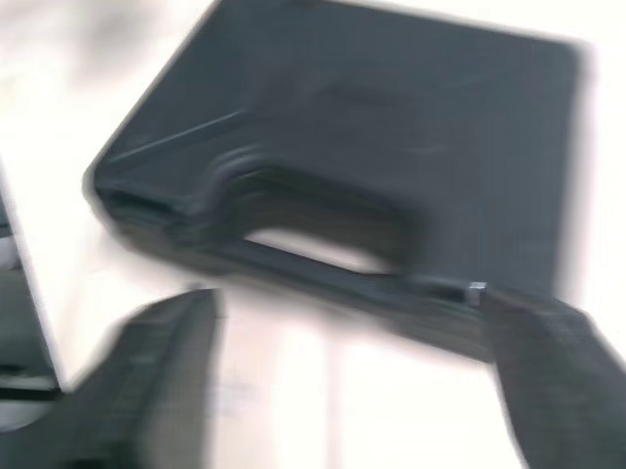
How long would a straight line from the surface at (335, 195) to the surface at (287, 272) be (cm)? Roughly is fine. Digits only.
4

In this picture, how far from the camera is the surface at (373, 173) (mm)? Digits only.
202

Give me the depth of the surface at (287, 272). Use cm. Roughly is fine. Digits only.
21

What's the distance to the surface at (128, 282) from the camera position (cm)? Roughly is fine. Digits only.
25

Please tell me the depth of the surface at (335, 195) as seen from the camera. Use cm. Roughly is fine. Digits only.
21

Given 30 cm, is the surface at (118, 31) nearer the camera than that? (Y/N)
N

